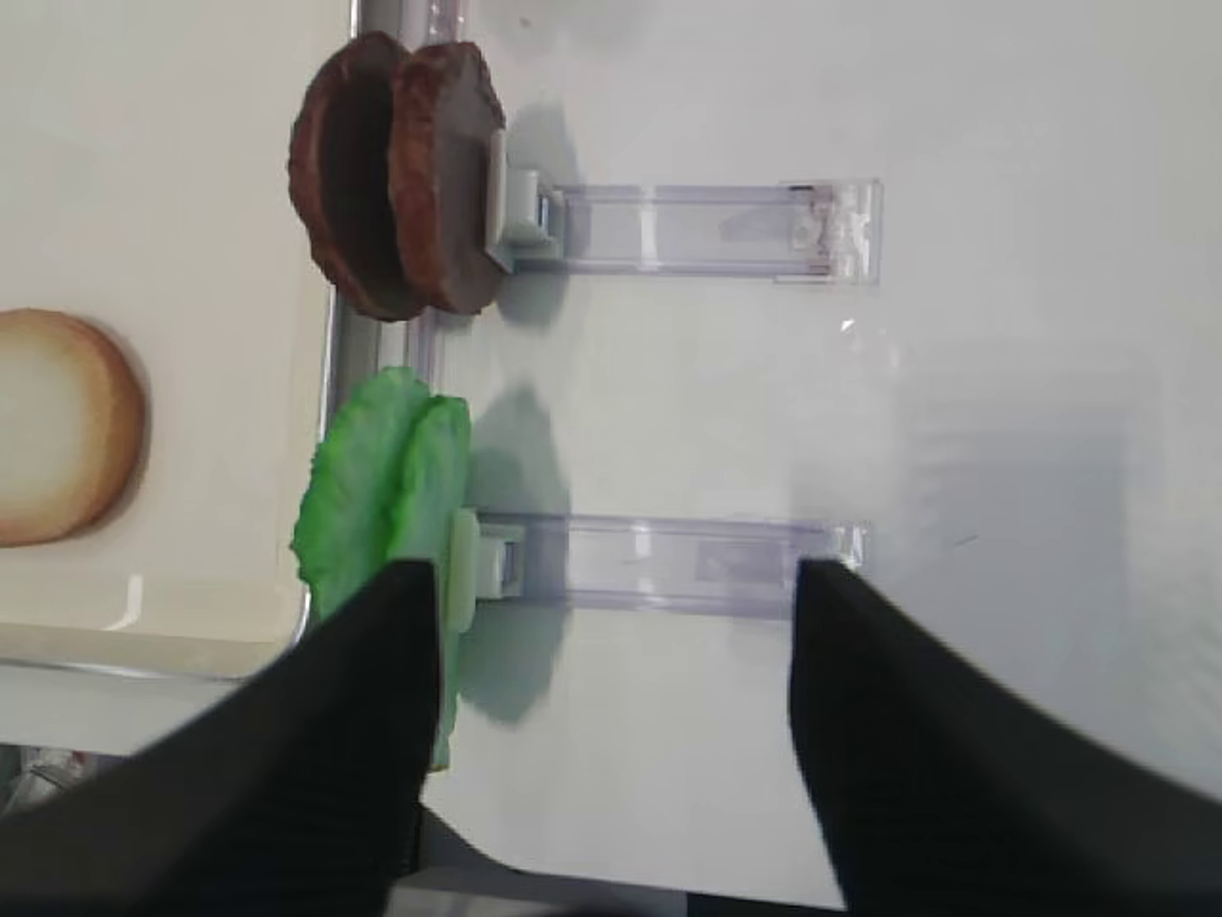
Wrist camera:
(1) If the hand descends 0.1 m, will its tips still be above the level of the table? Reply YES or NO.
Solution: YES
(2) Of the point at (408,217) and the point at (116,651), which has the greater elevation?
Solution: point at (408,217)
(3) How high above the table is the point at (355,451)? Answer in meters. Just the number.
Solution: 0.111
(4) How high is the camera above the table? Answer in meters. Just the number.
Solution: 0.347
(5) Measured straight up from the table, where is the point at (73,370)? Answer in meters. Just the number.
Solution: 0.019
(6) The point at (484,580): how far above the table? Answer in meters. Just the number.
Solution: 0.043
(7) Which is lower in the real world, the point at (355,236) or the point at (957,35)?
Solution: point at (957,35)
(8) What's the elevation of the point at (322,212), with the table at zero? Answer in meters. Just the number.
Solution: 0.089
